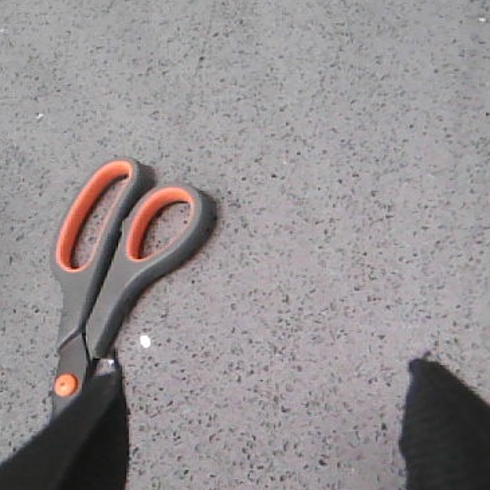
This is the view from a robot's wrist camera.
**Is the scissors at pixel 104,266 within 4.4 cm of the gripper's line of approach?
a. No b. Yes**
a

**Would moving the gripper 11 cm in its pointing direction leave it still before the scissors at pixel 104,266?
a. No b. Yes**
b

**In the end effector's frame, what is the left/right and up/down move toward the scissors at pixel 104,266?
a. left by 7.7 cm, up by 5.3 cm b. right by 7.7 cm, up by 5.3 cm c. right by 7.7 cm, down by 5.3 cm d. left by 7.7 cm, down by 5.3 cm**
d

